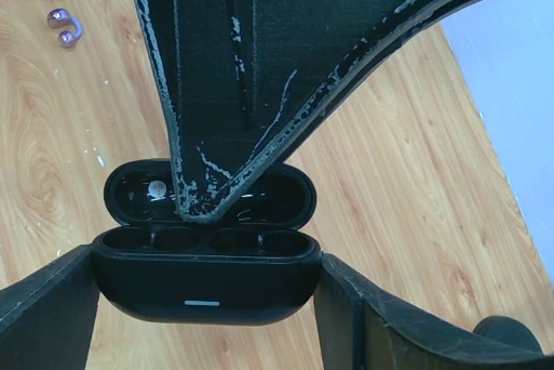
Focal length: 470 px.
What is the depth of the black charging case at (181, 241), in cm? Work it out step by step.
True span ≈ 6.4 cm
Opposite edges: (96, 238), (319, 247)
Apparent span = √((319 − 96)² + (247 − 238)²) = 223 px
Distance = focal length × true span / apparent span = 470 × 6.4 / 223 = 13.5 cm
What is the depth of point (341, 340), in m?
0.11
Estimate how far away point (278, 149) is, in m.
0.11
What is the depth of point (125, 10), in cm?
41.1
